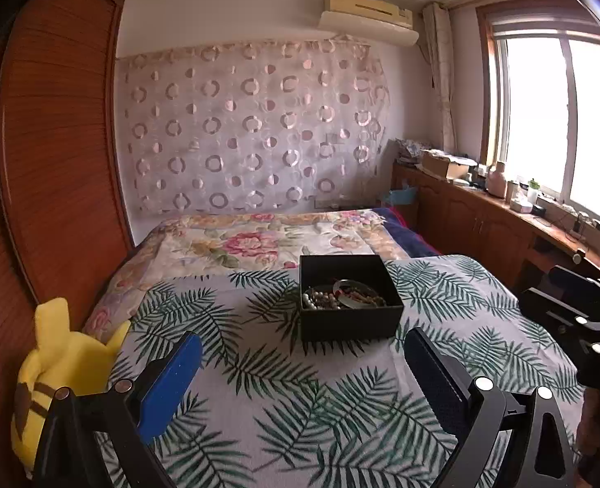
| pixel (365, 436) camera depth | 18.5 centimetres |
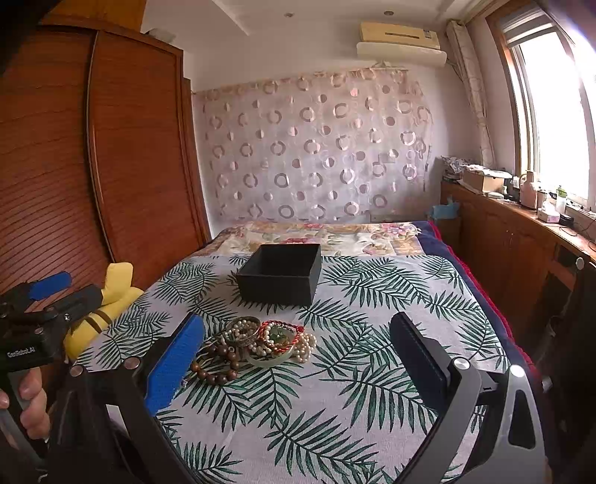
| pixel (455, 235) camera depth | 159.6 centimetres |
